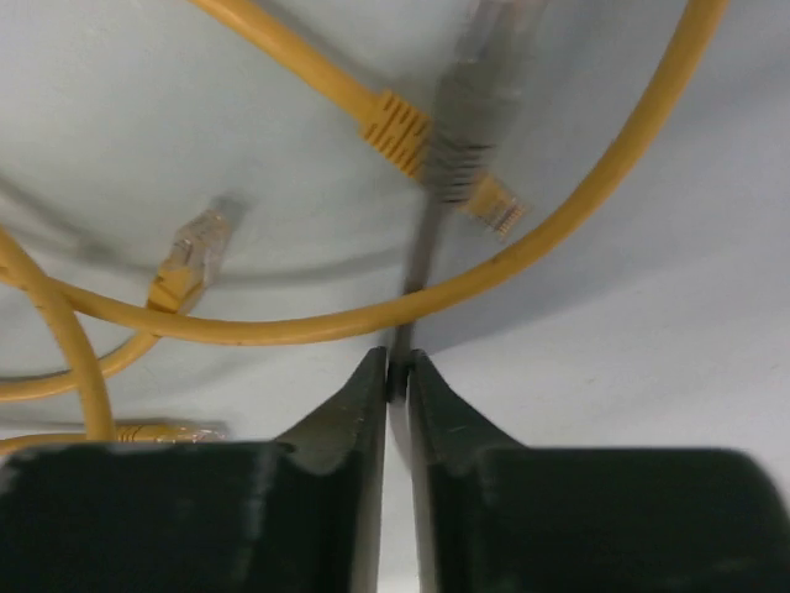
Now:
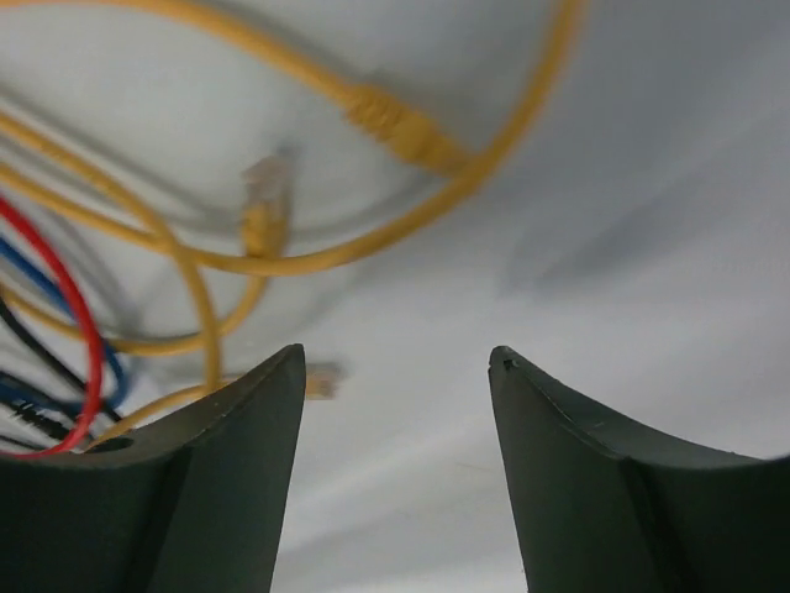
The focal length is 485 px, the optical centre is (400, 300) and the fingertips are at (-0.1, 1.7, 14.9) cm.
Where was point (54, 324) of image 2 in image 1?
out of view
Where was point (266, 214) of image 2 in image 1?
[189, 277]
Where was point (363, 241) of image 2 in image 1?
[320, 324]
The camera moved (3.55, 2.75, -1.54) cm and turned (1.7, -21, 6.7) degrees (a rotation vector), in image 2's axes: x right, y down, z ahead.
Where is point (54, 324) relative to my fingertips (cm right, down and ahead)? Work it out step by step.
Same point in image 1: out of view, so can't triangulate
Depth by eye ≈ 22.0 cm
Right of the camera ≈ -15.9 cm
Down from the camera ≈ 1.1 cm
From the fingertips = (right, down, depth) - fingertips = (-15.9, 1.1, 22.0) - (-0.1, 1.7, 14.9) = (-15.8, -0.6, 7.1) cm
Between the fingers? no
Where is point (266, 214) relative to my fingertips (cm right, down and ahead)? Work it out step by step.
Same point in image 1: (189, 277)
Lens distortion: small
Without the rotation = (189, 277) rotated by (-1.7, 21, -6.7) degrees = (378, 306)
Shift in x = 378 - 266 = 112 px
Pixels from centre = 378 - 400 = -22 px
Depth = (focal length × move right - pixels from centre × move ahead) / shift = (485 × 3.55 - (-22) × (-1.54)) / 112 = (1721.75 - 33.88) / 112 = 1687.87 / 112 = 15.1 cm
Right of the camera = (x - centre x) × depth / focal length = (266 - 400) × 15.1 / 485 = -4.2 cm
Down from the camera = (y - centre y) × depth / focal length = (214 - 300) × 15.1 / 485 = -2.7 cm
From the fingertips = (right, down, depth) - fingertips = (-4.2, -2.7, 15.1) - (-0.1, 1.7, 14.9) = (-4.1, -4.4, 0.2) cm
Between the fingers? no
